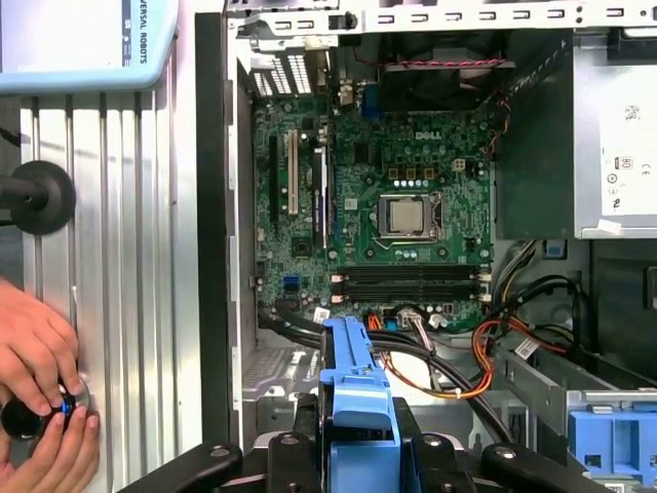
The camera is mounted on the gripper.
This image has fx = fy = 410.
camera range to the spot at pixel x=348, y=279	16.5 in.
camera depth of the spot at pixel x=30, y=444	16.3 in.
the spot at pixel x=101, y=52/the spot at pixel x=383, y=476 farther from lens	The spot at pixel x=101, y=52.
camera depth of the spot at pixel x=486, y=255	16.4 in.
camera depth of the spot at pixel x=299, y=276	16.7 in.
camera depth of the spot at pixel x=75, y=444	16.7 in.
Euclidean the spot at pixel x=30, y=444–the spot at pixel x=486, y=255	20.0 in.
